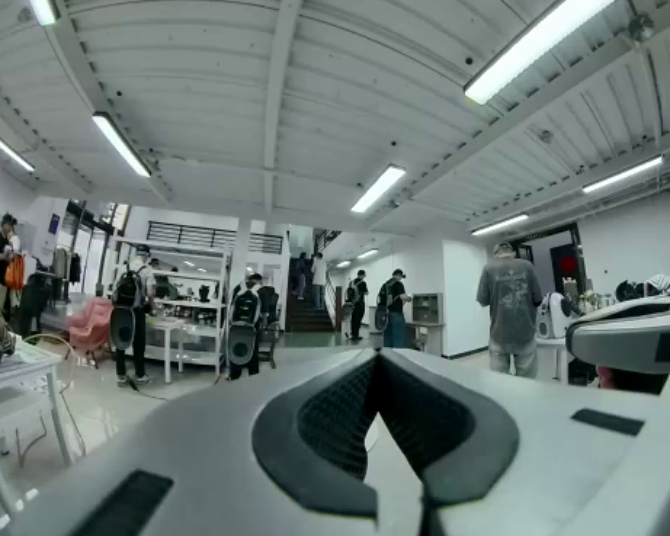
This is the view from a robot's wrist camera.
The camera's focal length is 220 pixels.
**When you look at this photo, can you tell me which of the two, the point at (528, 256) or the point at (477, 227), is positioned farther away from the camera that took it?**
The point at (528, 256).

**Tell me if the point at (439, 237) is beyond 30 feet from the camera. Reply YES or NO.**
NO.

**By what amount is the point at (323, 329) deeper than the point at (362, 196), in feet?**
Around 10.1 feet.

**Determine whether the point at (336, 240) or the point at (532, 350) is closer to the camera.**
The point at (532, 350).

**If I drew a straight line from the point at (528, 256) to the point at (336, 240), how long would it be, in feet?**
Around 17.0 feet.

